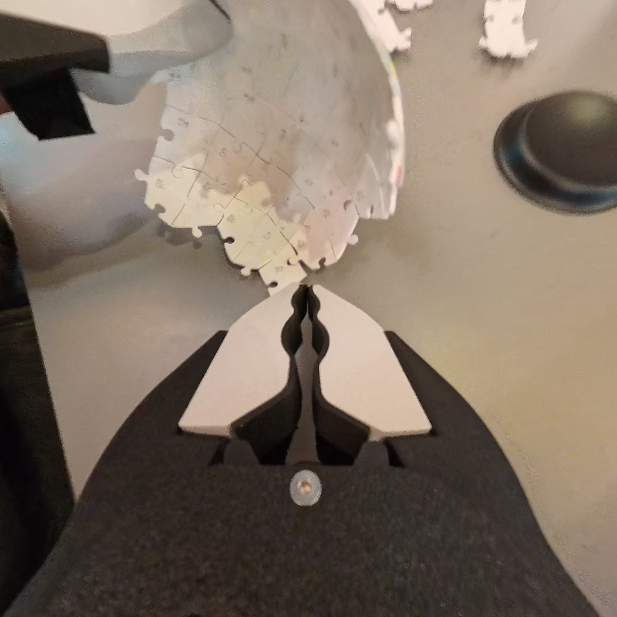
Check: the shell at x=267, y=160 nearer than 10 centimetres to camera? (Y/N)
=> N
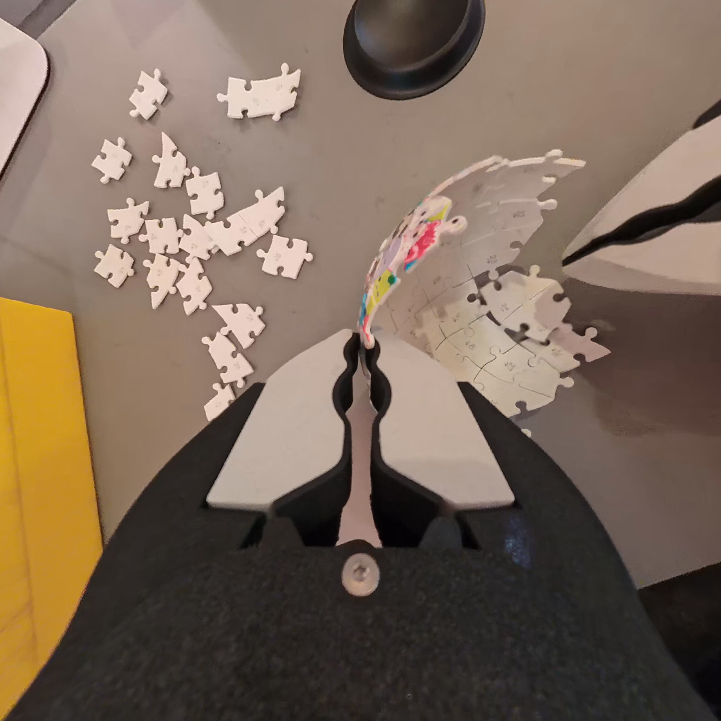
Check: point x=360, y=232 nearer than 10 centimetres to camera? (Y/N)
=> N
